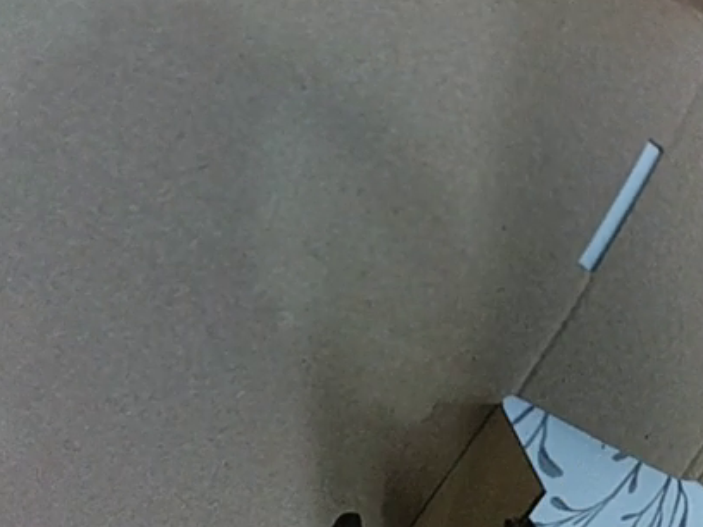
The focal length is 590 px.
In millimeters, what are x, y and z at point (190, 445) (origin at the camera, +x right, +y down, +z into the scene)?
(-33, 37, 113)

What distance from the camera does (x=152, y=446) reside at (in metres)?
0.11

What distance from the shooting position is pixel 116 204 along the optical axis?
0.329ft

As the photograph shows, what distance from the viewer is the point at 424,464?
119 millimetres

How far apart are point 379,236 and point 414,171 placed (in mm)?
13

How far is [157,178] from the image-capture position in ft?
0.33

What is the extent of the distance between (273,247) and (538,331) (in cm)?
5.5

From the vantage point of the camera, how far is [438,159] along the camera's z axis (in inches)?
4.10

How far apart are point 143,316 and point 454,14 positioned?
0.08 meters

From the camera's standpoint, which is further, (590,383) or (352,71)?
(590,383)

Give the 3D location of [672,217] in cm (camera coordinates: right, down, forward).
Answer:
(6.8, -0.9, 11.2)

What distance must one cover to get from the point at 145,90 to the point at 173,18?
1.3 centimetres

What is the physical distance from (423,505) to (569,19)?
0.346ft

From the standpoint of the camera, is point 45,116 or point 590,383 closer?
point 45,116

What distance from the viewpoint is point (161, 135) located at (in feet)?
0.32

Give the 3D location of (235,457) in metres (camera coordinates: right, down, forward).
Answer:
(-0.024, 0.039, 0.115)

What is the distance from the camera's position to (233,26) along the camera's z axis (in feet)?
0.31

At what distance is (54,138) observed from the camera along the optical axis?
0.316 ft

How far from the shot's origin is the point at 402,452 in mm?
118

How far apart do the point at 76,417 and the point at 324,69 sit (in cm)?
8.4
